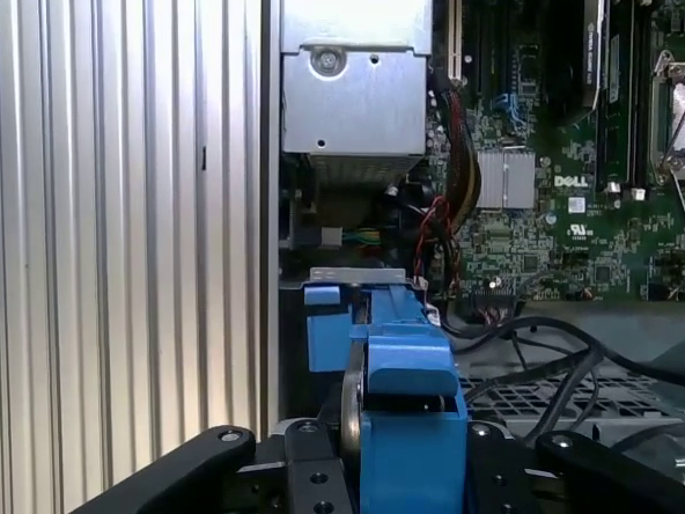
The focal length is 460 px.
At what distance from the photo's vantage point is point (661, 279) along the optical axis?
355 mm

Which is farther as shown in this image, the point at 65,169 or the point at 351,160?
the point at 65,169

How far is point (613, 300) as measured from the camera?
1.170ft

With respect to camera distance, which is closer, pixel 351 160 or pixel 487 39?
pixel 351 160

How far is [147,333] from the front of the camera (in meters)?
0.363

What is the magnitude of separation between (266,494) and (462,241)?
279mm

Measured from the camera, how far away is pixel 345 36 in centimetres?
19.8

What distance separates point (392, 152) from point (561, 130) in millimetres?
213

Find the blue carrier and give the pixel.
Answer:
[406, 423]

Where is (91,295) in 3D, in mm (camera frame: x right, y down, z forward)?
(-197, 30, 360)

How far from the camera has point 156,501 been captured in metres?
0.081

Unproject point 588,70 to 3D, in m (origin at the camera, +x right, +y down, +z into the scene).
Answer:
(0.152, -0.115, 0.278)

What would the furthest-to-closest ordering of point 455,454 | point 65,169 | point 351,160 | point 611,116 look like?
point 65,169 > point 611,116 > point 351,160 > point 455,454

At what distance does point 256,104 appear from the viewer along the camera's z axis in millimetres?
364

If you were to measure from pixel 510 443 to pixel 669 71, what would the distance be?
0.372 meters

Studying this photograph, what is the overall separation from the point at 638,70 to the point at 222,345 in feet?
1.247

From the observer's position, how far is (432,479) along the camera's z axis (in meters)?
0.096

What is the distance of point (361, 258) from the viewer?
290 millimetres
